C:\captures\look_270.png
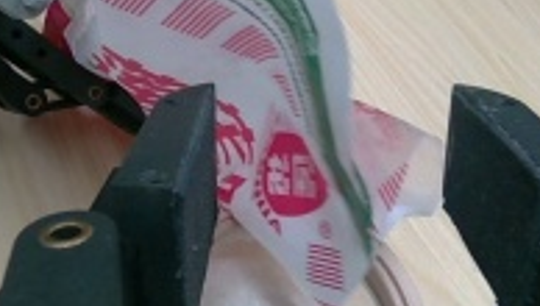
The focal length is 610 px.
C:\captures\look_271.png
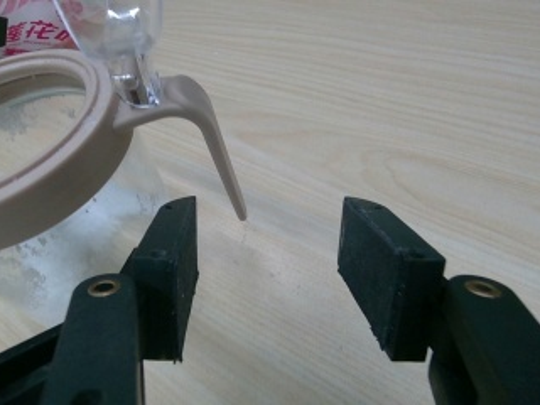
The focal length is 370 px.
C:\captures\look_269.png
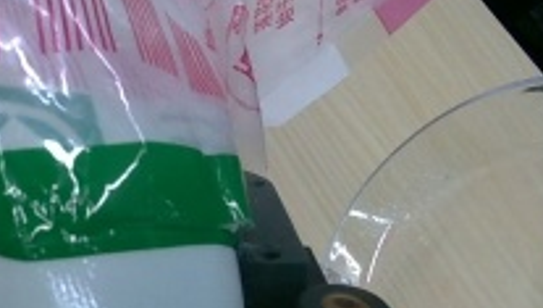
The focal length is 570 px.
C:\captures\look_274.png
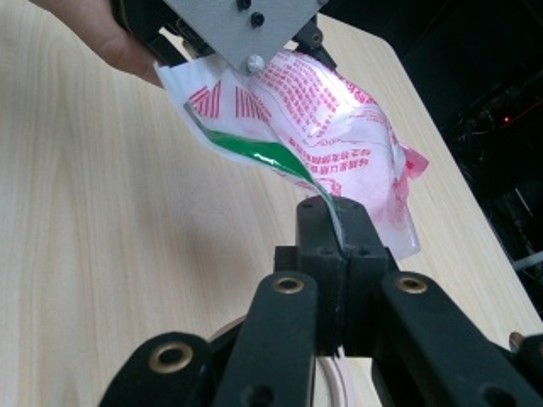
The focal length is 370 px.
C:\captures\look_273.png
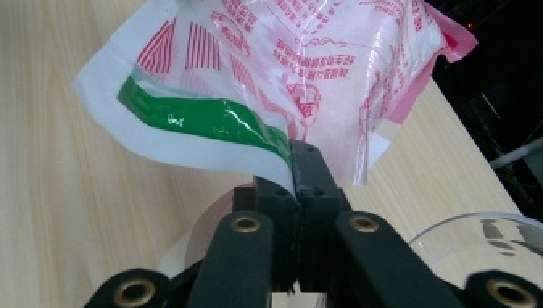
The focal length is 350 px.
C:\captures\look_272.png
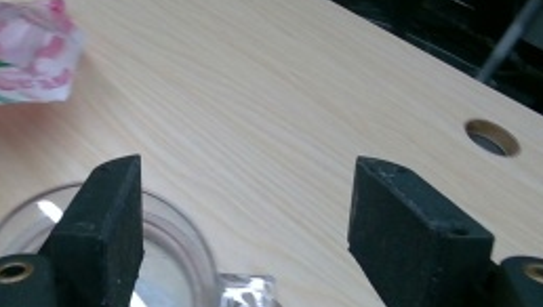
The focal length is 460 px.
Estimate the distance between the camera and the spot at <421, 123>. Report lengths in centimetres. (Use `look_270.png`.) 35.6 centimeters.
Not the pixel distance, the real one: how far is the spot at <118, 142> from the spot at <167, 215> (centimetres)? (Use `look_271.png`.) 3.4 centimeters.
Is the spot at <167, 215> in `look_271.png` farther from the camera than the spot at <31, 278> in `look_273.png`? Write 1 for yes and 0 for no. 0
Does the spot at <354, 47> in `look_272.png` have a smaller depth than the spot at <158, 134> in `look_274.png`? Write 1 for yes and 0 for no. 0
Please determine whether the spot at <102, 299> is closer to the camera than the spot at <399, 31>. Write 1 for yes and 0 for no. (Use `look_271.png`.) 1
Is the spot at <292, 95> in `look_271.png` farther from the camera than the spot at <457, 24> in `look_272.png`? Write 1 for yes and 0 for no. 0
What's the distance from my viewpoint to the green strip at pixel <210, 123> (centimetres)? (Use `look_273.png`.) 9.4 centimeters.
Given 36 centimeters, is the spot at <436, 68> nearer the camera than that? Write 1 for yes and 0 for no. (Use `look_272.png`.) 0
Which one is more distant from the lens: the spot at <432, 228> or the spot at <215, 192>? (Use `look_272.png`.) The spot at <215, 192>.
